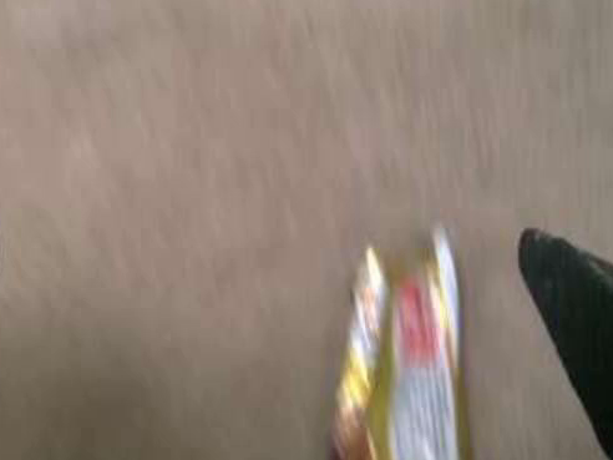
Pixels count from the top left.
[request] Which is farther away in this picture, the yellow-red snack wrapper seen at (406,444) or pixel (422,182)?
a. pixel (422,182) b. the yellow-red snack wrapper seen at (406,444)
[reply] a
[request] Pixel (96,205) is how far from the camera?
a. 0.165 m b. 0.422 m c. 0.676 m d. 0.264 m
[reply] b
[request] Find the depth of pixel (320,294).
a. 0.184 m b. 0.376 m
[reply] b
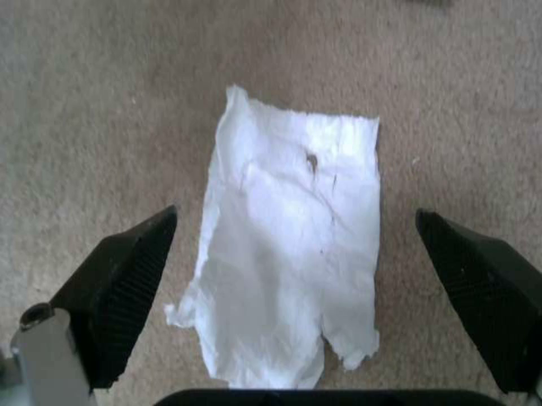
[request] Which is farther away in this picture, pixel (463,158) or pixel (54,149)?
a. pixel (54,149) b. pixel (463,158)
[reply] a
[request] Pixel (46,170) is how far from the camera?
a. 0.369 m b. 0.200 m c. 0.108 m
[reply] b
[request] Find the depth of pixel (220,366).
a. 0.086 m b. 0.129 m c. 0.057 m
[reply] b
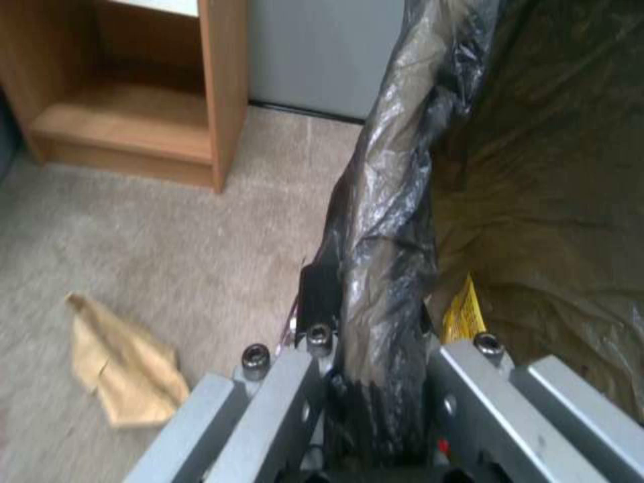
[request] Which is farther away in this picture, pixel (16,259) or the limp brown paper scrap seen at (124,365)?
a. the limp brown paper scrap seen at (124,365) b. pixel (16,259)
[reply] b
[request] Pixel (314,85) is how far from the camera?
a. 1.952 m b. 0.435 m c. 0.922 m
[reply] c
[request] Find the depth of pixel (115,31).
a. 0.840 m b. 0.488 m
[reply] a
